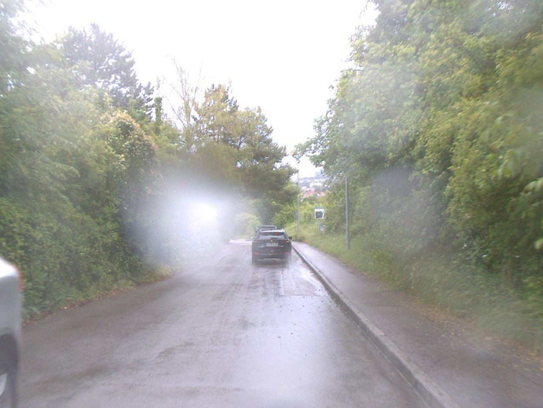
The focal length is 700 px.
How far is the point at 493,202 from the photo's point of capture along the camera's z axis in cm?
955

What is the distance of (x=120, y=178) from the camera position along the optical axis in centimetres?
1746

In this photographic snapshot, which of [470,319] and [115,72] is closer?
[470,319]

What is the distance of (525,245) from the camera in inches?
344

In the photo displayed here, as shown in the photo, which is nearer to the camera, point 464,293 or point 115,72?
point 464,293

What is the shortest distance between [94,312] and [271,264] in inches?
670

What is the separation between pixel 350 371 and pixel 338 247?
24446 mm

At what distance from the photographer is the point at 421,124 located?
11.5m

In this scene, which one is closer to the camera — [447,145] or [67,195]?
[447,145]

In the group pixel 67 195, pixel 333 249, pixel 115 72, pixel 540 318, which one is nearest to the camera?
pixel 540 318

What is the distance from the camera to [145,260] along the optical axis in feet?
61.5

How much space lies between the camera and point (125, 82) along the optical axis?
5239cm

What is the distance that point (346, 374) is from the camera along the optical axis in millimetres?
7827

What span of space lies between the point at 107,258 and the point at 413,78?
7.92 m

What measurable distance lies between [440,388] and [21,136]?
7.00 metres

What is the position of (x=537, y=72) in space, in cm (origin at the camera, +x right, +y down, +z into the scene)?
(294, -138, 775)

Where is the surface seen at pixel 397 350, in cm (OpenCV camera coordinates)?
(153, 168, 844)

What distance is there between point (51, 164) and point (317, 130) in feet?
40.0

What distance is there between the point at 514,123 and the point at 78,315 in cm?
813

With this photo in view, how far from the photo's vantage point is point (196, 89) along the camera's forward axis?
39639 millimetres

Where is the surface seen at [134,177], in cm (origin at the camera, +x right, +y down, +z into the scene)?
(-345, -65, 1789)

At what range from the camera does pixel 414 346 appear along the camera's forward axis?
8.69m

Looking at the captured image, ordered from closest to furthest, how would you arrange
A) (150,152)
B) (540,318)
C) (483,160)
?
(540,318) < (483,160) < (150,152)
